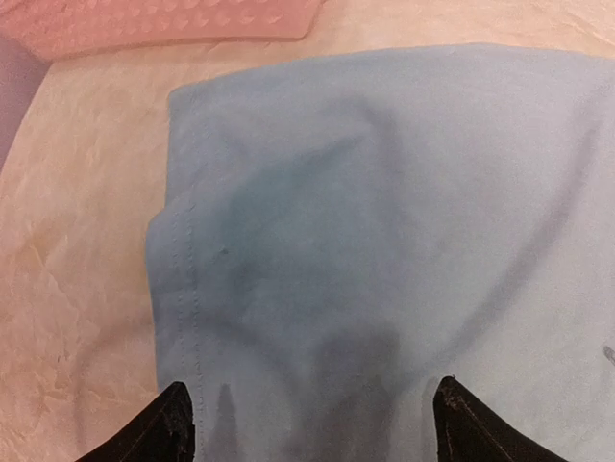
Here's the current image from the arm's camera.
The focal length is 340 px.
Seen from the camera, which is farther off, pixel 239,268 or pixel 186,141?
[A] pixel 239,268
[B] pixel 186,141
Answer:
B
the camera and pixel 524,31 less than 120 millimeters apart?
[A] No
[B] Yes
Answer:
A
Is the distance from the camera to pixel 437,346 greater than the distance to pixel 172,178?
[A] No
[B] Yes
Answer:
A
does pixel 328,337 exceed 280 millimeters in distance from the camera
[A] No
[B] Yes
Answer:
A
